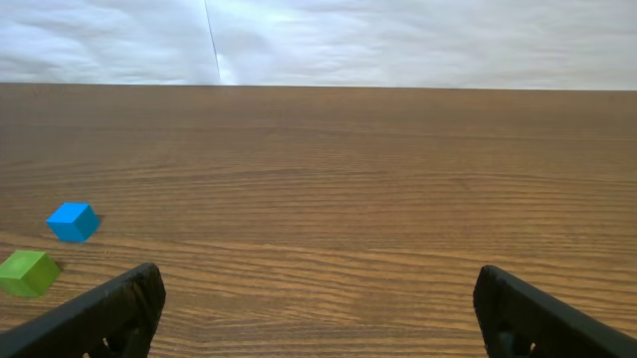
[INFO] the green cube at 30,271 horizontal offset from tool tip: Left by 8.9 inches.
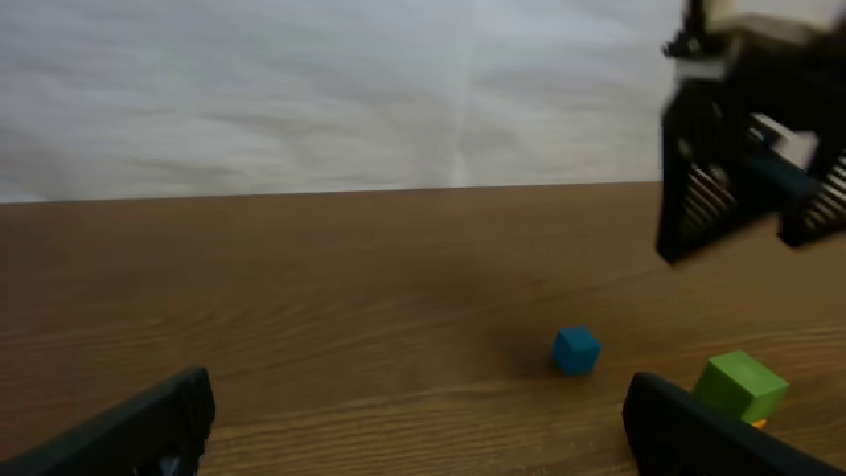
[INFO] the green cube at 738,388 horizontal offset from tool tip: Right by 6.3 inches.
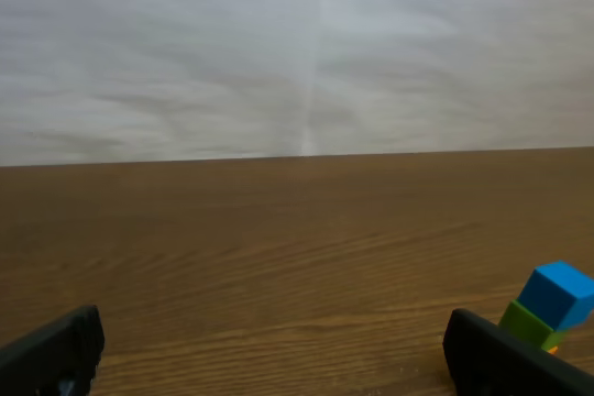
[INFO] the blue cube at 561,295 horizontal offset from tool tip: Right by 6.5 inches.
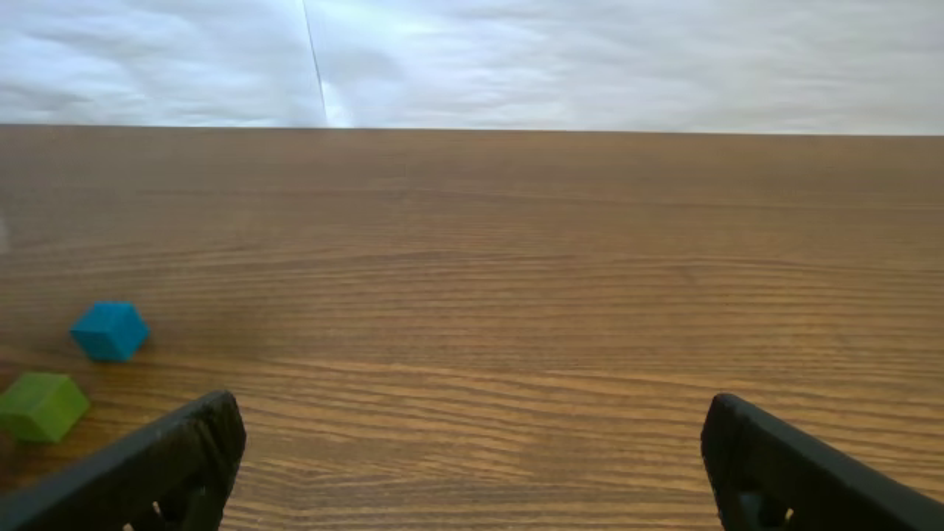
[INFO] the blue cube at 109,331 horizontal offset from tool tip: Left by 9.0 inches.
